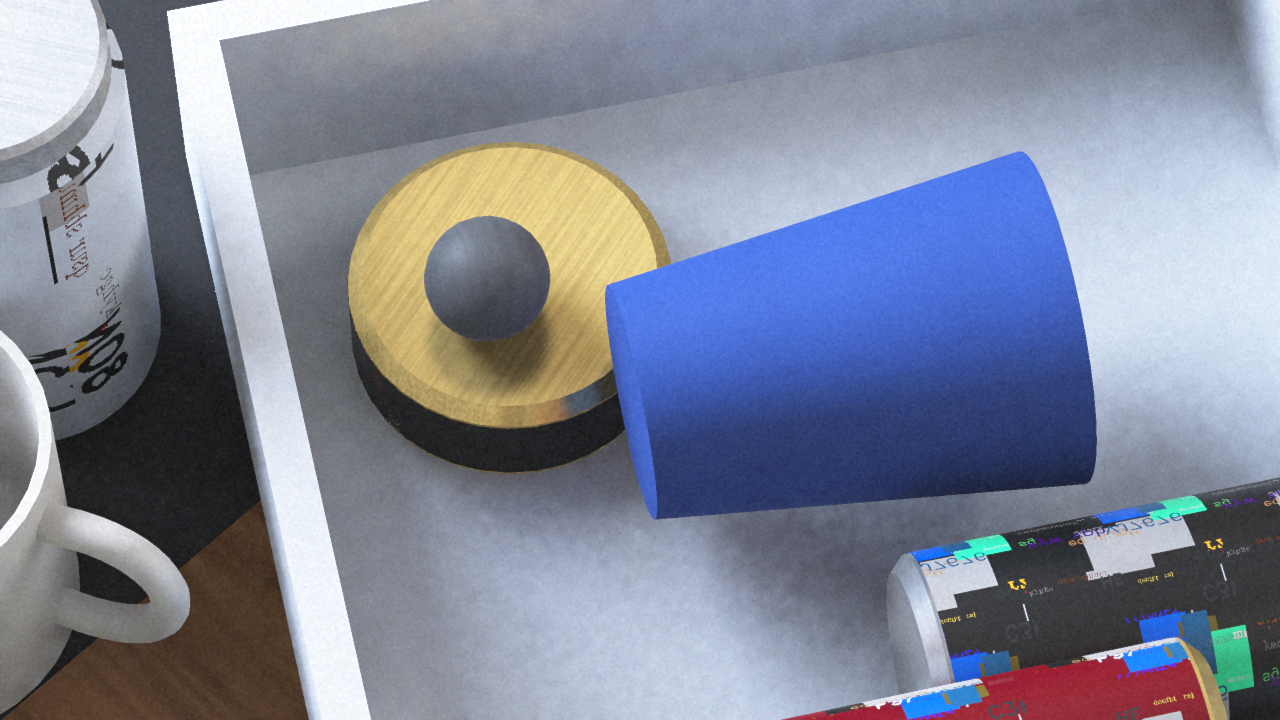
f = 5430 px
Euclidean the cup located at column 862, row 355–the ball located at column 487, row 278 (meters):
0.1
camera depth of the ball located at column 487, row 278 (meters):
1.4
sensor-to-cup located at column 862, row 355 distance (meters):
1.3
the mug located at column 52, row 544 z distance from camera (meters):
1.3
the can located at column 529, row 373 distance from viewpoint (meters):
1.4
